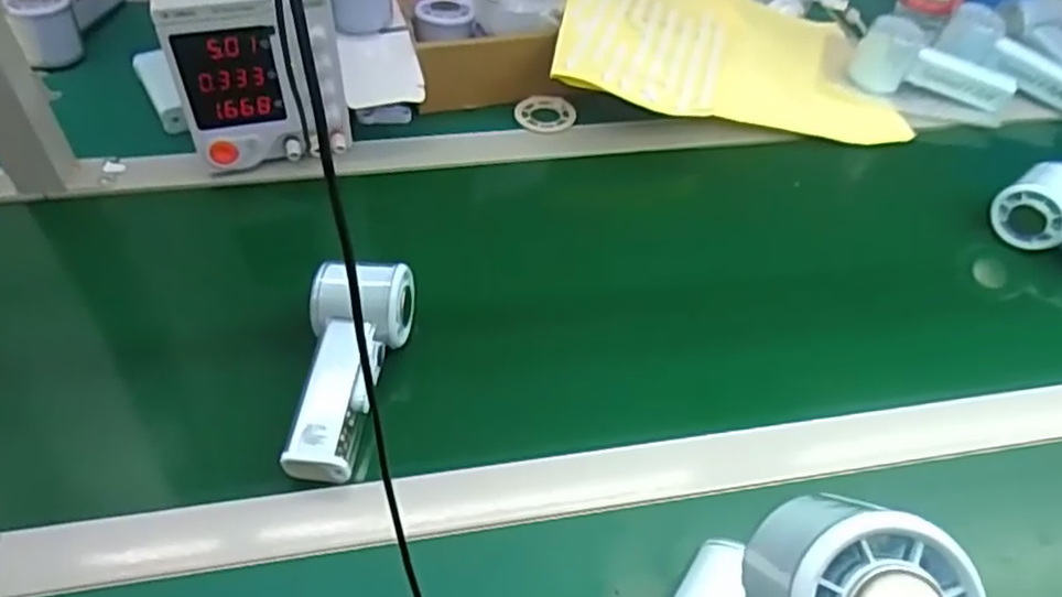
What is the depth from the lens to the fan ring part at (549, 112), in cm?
72.4
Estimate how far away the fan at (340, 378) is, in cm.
49.2
